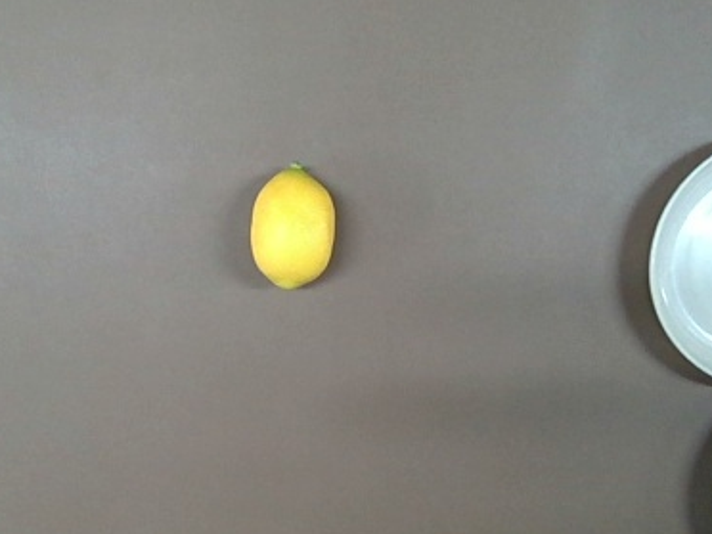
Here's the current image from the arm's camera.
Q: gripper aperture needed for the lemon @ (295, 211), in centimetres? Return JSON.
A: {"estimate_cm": 6.0}
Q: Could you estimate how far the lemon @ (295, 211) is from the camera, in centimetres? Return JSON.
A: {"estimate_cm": 53.4}
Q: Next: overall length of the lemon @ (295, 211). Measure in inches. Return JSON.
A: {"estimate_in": 3.7}
